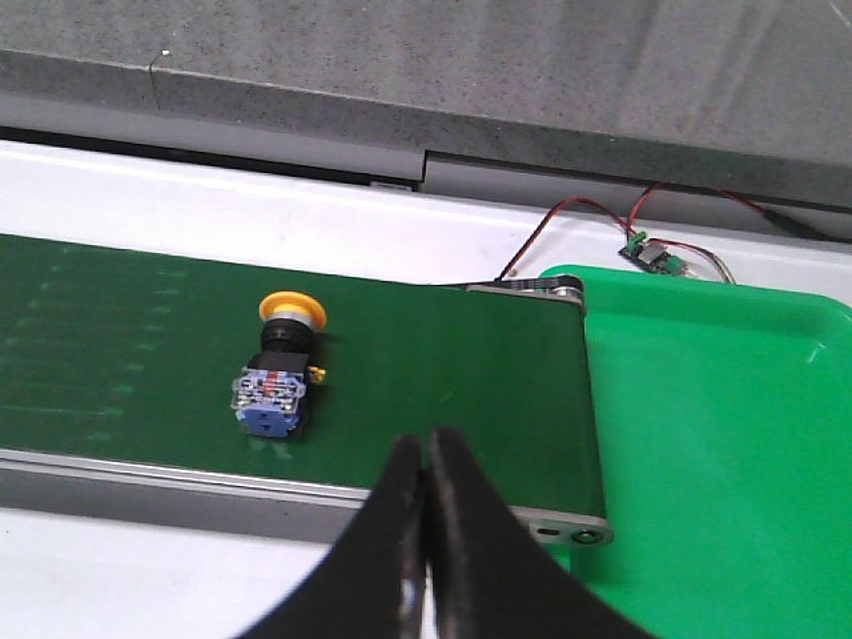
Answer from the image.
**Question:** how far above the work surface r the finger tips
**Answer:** 26.7 centimetres

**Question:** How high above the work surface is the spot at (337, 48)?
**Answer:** 9.0 centimetres

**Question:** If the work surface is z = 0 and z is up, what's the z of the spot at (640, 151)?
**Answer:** 7.8 centimetres

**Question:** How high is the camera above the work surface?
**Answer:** 37.4 centimetres

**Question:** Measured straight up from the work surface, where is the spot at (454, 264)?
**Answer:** 0.0 centimetres

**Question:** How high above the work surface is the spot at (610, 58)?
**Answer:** 8.8 centimetres

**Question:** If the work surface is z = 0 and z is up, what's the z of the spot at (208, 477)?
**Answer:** 6.3 centimetres

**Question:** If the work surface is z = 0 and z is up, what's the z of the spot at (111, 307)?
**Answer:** 6.8 centimetres

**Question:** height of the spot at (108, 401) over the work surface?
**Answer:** 6.7 centimetres

